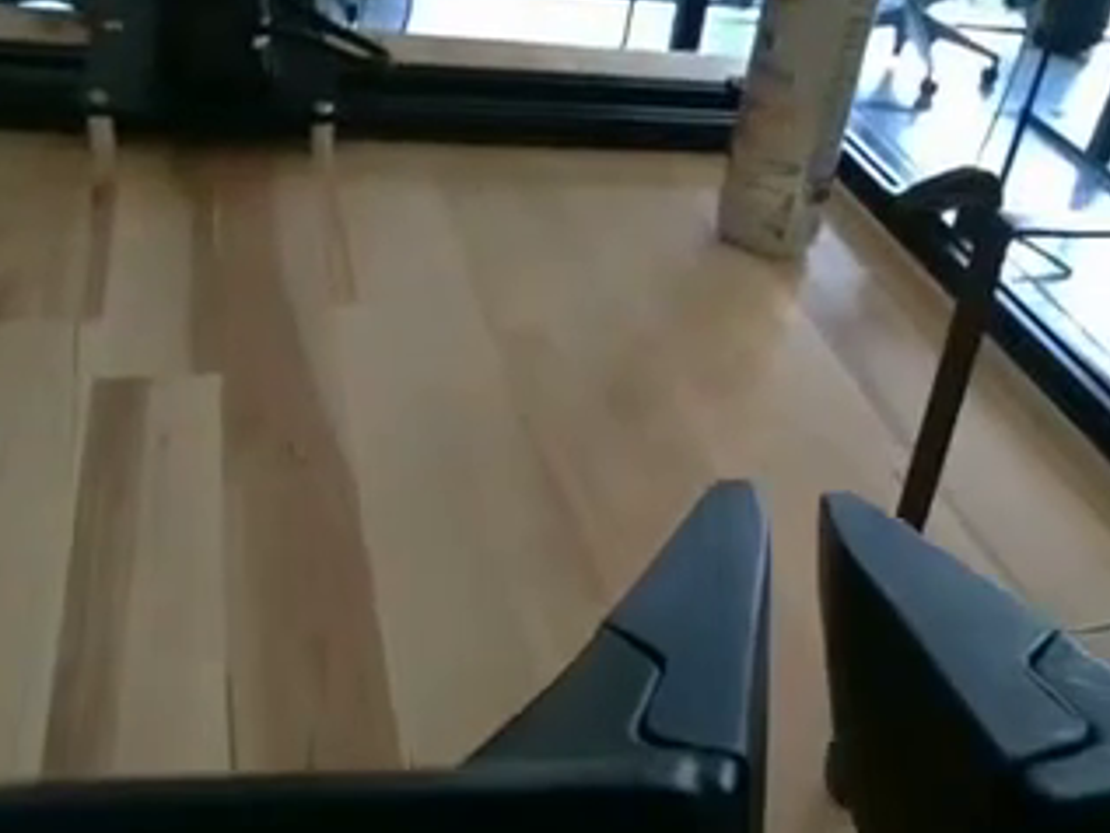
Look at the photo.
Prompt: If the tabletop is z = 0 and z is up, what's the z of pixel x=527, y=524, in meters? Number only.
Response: 0.000

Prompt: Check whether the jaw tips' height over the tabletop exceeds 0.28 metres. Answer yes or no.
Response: No

